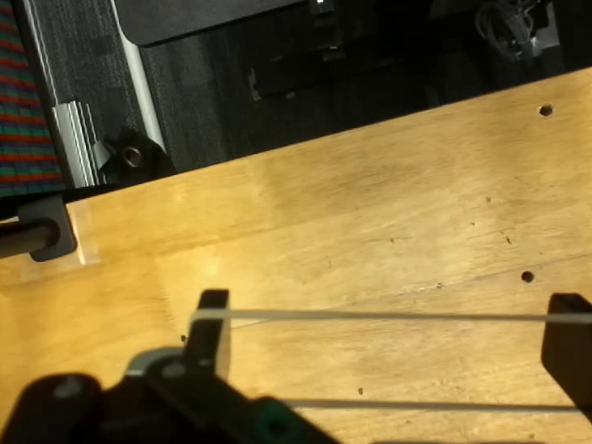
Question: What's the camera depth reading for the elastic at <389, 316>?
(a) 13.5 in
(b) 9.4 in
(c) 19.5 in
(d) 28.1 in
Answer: (c) 19.5 in

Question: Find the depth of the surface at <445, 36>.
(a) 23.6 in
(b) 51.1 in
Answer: (b) 51.1 in

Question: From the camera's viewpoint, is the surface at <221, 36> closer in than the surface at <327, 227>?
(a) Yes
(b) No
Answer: (b) No

